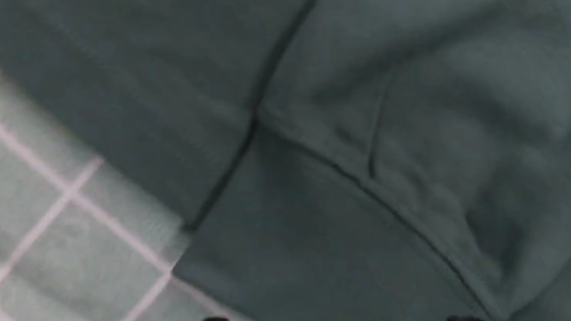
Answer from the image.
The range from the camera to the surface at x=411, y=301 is 8.7 inches.
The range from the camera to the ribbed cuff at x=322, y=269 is 8.7 inches.
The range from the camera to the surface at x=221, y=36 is 8.2 inches.
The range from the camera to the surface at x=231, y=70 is 8.3 inches.
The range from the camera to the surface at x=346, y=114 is 8.3 inches.
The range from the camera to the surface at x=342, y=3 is 8.1 inches.
